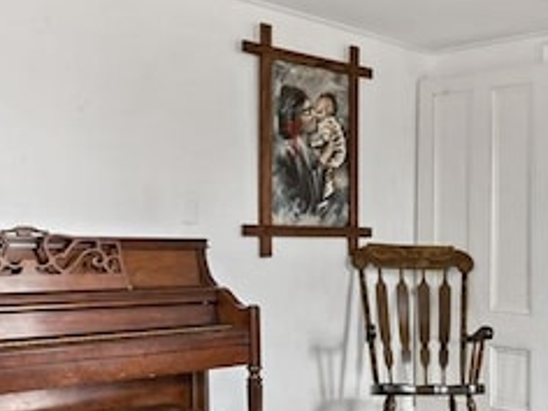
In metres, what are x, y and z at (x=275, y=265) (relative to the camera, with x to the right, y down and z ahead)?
(0.02, 0.30, 4.19)

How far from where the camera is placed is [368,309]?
4.25 metres

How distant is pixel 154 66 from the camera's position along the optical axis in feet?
12.5

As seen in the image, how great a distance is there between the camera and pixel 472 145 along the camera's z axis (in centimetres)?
454

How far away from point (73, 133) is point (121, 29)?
0.50m

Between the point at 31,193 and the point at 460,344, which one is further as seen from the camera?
the point at 460,344

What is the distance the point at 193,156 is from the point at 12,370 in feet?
4.59

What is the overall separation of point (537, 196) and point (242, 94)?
1.58 meters

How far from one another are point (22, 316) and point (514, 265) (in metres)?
2.47

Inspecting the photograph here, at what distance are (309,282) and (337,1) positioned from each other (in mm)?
1404

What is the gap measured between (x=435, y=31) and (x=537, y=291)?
149 cm

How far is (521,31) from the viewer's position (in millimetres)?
4322

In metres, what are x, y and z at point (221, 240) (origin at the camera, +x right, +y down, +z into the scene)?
(-0.23, 0.16, 4.00)

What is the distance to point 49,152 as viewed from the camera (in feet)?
11.5

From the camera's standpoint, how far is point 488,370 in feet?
14.6

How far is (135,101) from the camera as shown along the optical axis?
375cm

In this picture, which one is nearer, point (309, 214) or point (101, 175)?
point (101, 175)

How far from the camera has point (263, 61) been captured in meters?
4.13

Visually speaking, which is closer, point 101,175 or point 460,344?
point 101,175

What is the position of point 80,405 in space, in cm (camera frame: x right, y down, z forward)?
(-72, 76, 334)

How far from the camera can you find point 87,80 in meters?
3.62
